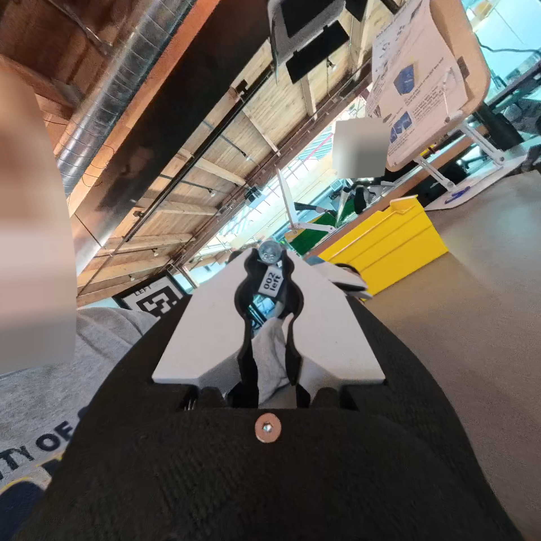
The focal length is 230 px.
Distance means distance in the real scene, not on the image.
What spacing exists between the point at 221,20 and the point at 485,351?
9.508ft

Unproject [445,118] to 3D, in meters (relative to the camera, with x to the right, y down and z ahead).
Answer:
(0.376, -0.326, 0.488)

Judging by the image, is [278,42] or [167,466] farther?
[278,42]

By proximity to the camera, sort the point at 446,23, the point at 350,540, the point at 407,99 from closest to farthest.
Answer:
1. the point at 350,540
2. the point at 446,23
3. the point at 407,99

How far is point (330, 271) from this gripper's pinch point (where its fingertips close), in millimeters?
72

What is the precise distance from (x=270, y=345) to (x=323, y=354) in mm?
280

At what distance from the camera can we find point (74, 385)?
0.902 ft

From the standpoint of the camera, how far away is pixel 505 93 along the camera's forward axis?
67.52 inches

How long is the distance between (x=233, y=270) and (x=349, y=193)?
1.005 m

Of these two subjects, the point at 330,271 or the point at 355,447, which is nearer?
the point at 355,447

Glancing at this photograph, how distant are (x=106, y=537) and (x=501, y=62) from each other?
533.0cm

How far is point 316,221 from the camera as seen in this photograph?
3.898 ft

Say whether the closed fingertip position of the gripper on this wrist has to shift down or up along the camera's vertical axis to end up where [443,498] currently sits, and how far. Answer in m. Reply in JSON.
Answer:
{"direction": "down", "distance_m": 0.054}

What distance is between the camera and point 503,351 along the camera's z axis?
16.4 cm

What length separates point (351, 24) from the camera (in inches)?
163.24

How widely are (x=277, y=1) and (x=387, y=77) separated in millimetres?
355

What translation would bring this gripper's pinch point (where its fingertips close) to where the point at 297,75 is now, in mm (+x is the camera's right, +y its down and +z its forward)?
(96, -680, 656)

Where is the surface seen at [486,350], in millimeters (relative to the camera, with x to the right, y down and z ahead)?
(166, 61, 174)

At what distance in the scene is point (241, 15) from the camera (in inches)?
75.62

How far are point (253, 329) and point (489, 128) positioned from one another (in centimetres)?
304.6

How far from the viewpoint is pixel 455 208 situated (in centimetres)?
51.5

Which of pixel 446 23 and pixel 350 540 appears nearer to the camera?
pixel 350 540

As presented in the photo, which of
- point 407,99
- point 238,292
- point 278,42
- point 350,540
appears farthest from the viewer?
point 278,42

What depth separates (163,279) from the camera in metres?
0.991

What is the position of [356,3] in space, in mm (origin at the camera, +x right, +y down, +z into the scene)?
(268, -832, 708)

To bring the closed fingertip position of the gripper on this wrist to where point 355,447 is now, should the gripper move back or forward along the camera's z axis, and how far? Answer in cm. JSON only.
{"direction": "back", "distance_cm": 10.6}

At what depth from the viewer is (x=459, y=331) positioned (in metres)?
0.208
